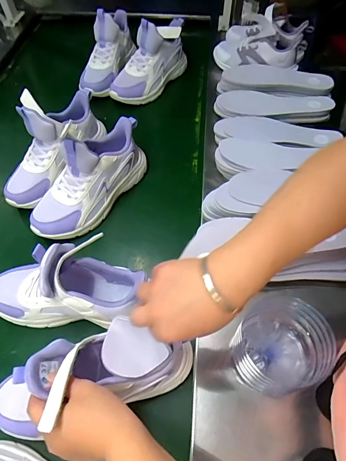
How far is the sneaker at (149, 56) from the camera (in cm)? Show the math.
Opposite edges: (161, 28), (126, 103)
Real span across the view ≈ 20.1 cm
Apparent span = sqrt((161 - 126)^2 + (103 - 28)^2) = 83 px
Focal length ≈ 310 px
Depth = focal length * real span / apparent span = 310 * 20.1 / 83 = 75.1 cm
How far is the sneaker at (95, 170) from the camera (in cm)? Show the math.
Opposite edges: (137, 121), (33, 232)
Real span across the view ≈ 27.7 cm
Apparent span = sqrt((137 - 33)^2 + (232 - 121)^2) = 152 px
Depth = focal length * real span / apparent span = 310 * 27.7 / 152 = 56.5 cm
